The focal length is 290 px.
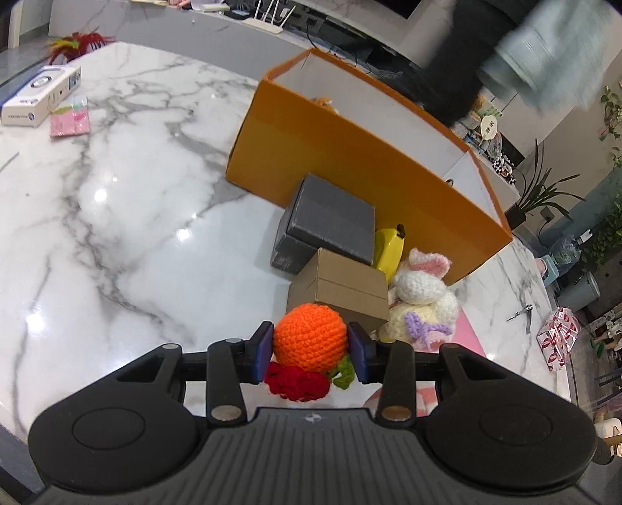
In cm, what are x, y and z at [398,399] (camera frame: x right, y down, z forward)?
(2.2, 3.6, 6.6)

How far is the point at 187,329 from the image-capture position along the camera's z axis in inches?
7.27

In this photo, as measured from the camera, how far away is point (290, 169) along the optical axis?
0.254 metres

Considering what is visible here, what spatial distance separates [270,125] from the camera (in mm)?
224

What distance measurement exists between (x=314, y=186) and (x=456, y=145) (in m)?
0.313

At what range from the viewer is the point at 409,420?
58 mm

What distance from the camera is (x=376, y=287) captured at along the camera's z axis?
0.206m

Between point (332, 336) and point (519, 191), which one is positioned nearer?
point (332, 336)

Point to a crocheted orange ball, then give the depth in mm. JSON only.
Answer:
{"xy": [310, 340], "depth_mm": 122}

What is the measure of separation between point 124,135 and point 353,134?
0.802ft

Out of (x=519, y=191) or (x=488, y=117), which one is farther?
(x=519, y=191)

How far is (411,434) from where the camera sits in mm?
53

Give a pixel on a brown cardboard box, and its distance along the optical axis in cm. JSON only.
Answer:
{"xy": [342, 288], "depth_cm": 19.1}

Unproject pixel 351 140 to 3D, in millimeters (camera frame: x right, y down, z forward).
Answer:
(32, -99, 220)

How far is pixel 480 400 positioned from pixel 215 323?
17.9 cm

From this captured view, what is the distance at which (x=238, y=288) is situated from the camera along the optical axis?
222 mm

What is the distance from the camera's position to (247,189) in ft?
0.924

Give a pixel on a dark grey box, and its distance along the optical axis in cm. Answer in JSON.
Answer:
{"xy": [331, 222], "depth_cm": 22.5}

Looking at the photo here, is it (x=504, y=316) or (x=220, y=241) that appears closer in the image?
(x=220, y=241)

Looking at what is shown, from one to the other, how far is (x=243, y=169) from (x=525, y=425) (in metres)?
0.277
